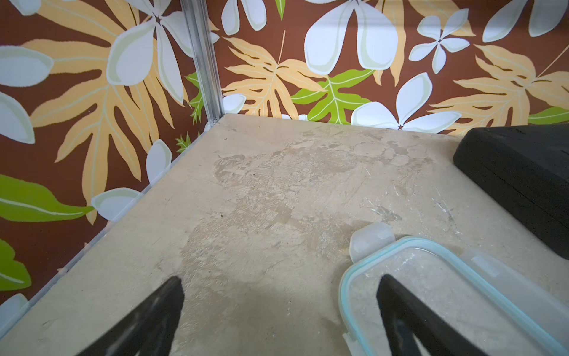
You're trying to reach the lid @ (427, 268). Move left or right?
right
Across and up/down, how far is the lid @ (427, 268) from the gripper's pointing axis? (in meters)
right 0.159 and down 0.096
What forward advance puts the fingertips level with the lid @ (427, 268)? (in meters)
0.089
